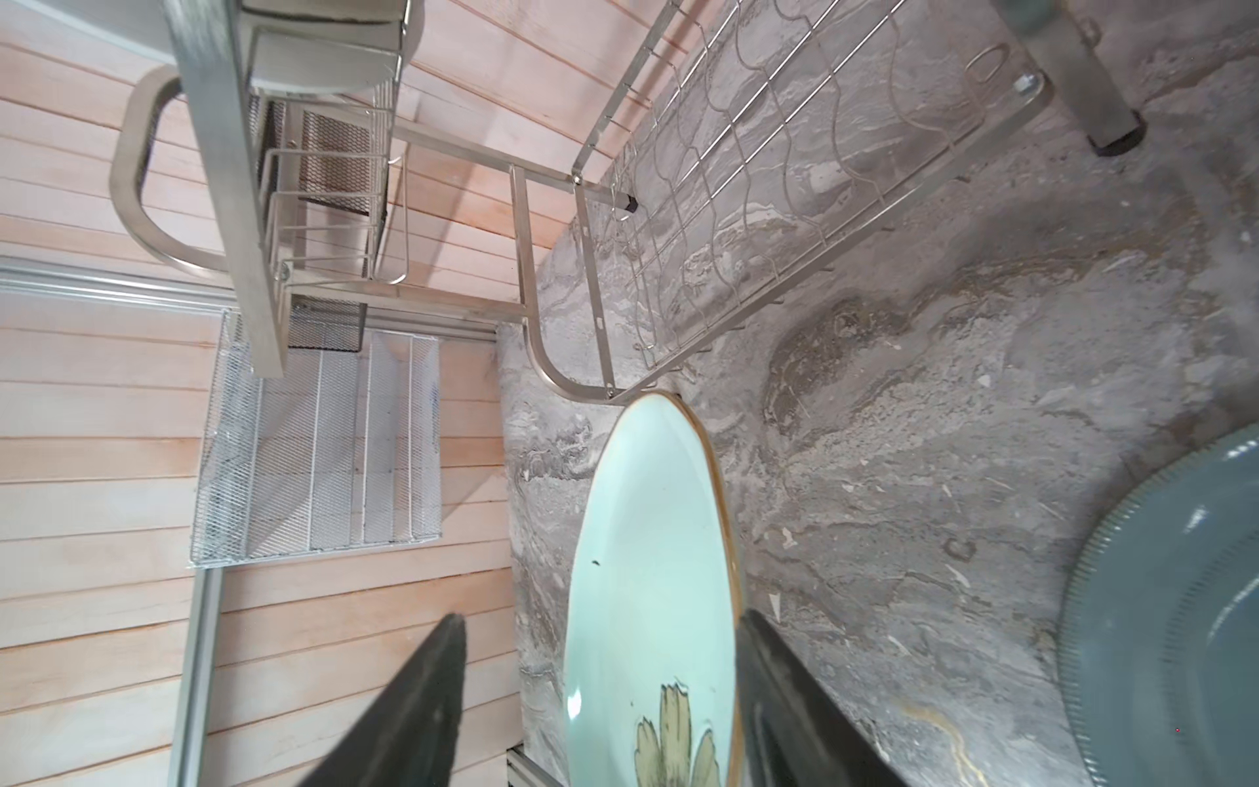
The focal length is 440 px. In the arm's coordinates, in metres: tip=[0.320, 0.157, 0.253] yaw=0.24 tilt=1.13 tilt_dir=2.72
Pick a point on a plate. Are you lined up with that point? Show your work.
Plate: at (653, 594)
Spot straight below the gripper: (1025, 534)
Error right in the picture ≈ -0.078 m
Error up in the picture ≈ -0.022 m
Picture right, in the arm's axes = (cos(yaw), sin(yaw)) = (cos(0.24), sin(0.24)) = (0.971, 0.238)
Picture up, in the arm's axes = (-sin(yaw), cos(yaw)) = (-0.238, 0.971)
Move = error right × picture right + error up × picture up = -0.078 × (0.971, 0.238) + (-0.022) × (-0.238, 0.971) = (-0.071, -0.040) m
Goal = tip + move = (0.320, 0.157) + (-0.071, -0.040) = (0.249, 0.117) m
Distance to move = √((-0.071)² + (-0.040)²) = 0.081 m
Lined up (within 0.02 m)? 0.081 ≥ 0.02, so no
